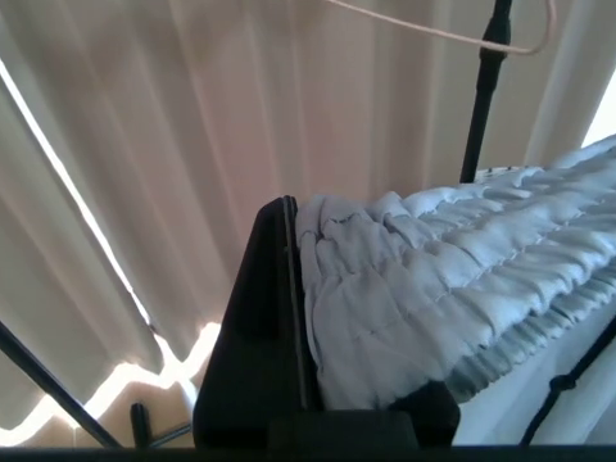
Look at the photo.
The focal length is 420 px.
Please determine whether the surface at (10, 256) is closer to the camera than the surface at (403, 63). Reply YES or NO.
YES
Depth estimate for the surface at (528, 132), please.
117.9 centimetres
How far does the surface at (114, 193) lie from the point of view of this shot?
74.3 centimetres
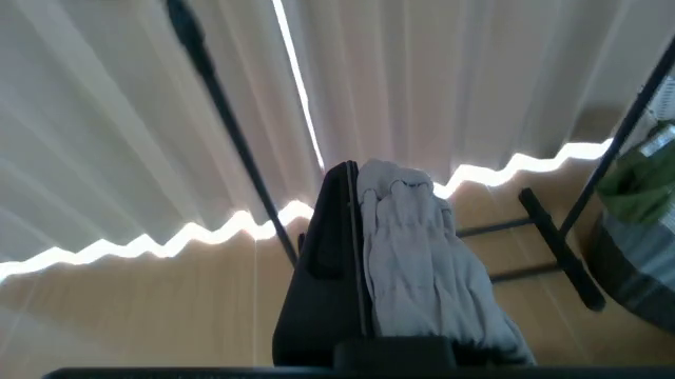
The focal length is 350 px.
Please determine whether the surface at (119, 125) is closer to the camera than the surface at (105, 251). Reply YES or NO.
YES
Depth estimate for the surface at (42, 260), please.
121.7 centimetres
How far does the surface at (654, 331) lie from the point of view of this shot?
79.5 centimetres
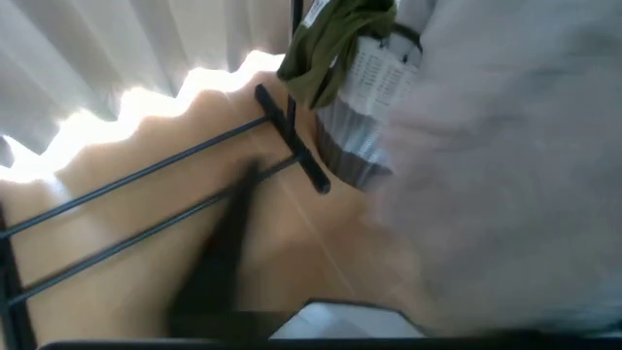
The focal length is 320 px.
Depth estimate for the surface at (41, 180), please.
79.2 centimetres
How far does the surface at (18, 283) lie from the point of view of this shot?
68.7 centimetres
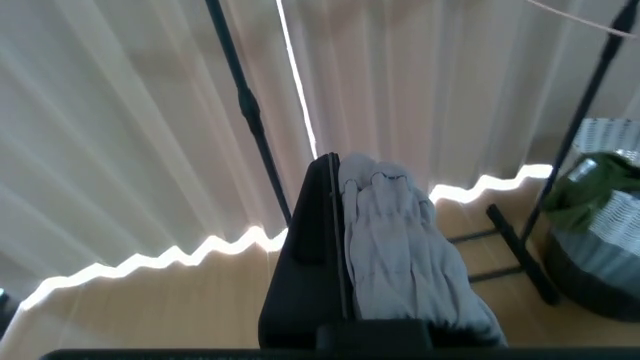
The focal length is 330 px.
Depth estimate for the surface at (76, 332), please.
121.6 centimetres
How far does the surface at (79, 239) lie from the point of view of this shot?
120.9 centimetres
